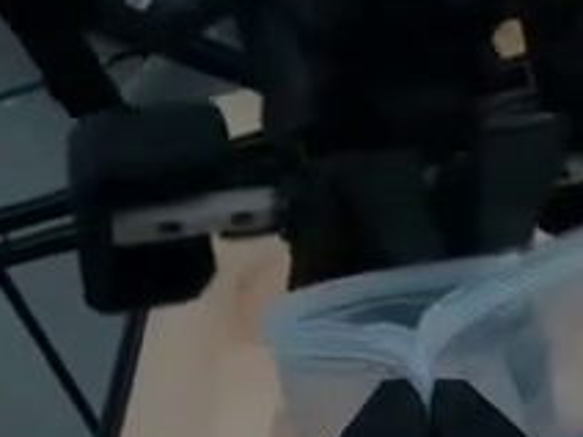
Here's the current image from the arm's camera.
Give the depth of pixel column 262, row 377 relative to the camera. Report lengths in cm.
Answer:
62.0
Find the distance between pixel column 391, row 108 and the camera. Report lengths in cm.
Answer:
24.1
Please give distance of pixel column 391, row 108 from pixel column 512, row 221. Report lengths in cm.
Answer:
4.4
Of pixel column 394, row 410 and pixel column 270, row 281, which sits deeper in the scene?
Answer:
pixel column 270, row 281
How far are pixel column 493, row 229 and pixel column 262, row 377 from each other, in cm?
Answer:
40.5
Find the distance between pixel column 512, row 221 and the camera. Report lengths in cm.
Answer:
23.8
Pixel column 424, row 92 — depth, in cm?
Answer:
24.5
